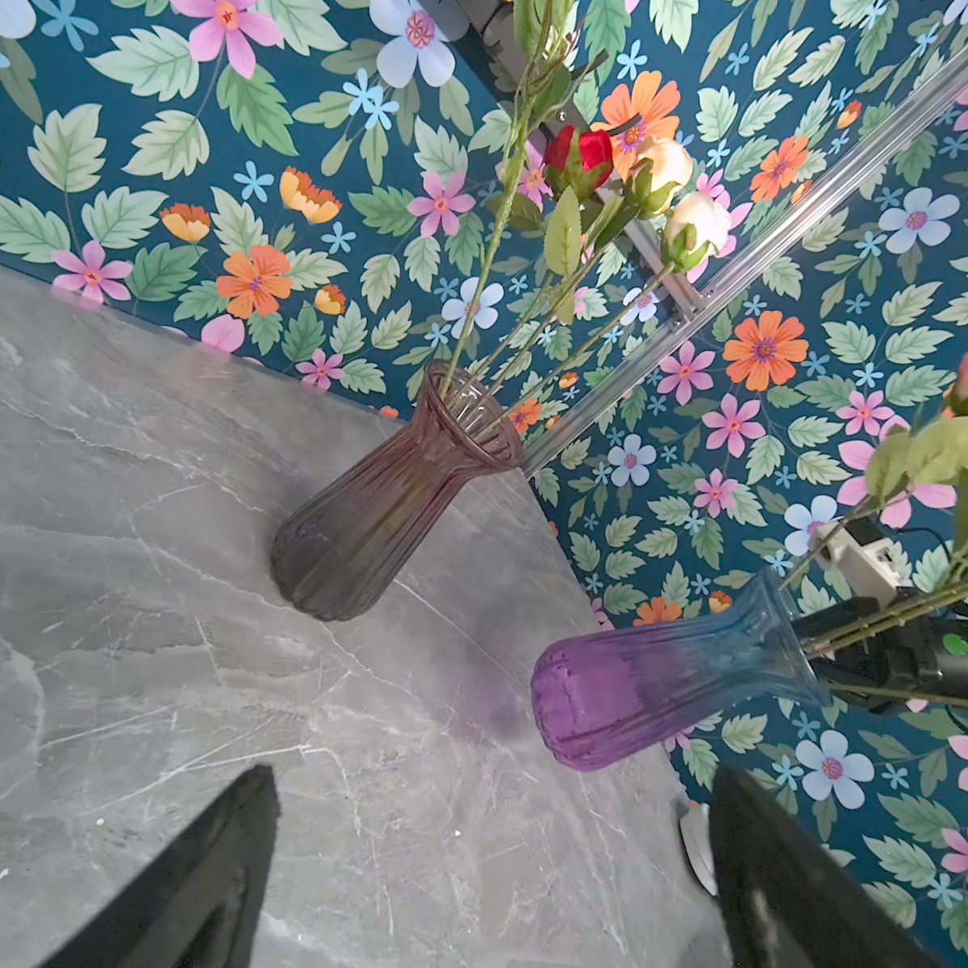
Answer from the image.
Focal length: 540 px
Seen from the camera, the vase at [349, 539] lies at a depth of 42.6 cm.
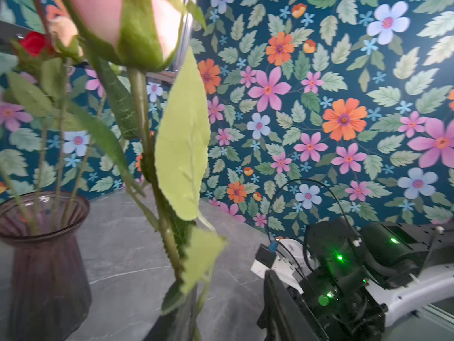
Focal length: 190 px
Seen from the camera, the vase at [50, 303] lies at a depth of 27.3 cm.
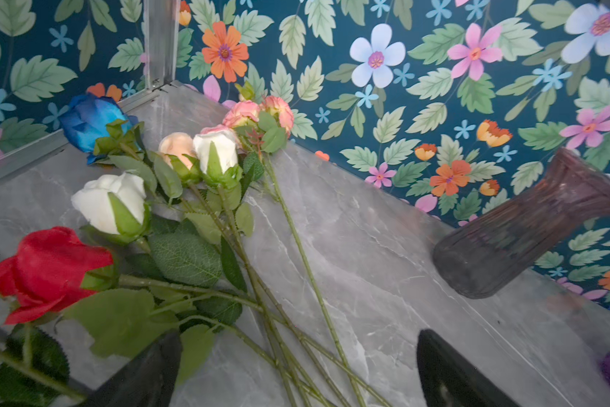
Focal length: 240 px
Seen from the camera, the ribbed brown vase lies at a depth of 35.0 cm.
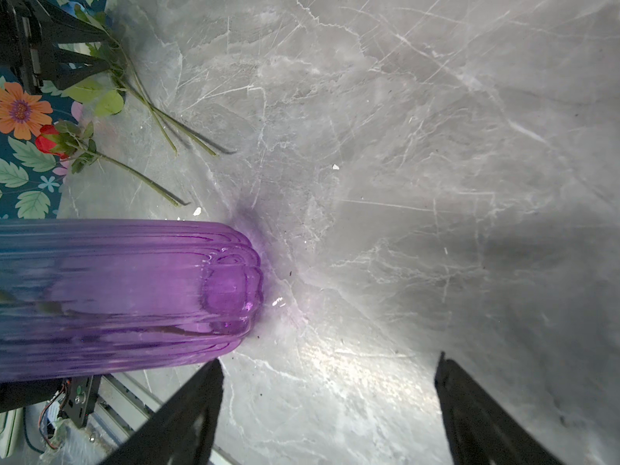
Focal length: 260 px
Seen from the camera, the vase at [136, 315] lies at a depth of 16.1 cm.
